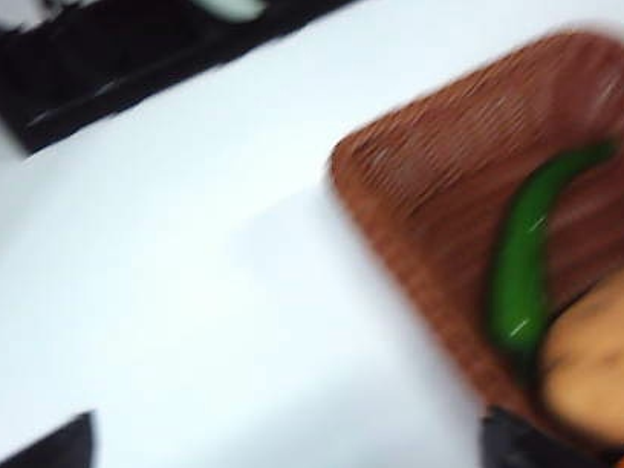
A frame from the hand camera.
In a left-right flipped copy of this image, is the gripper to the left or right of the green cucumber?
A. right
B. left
A.

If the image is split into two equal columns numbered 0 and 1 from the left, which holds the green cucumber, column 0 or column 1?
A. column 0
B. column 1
B.

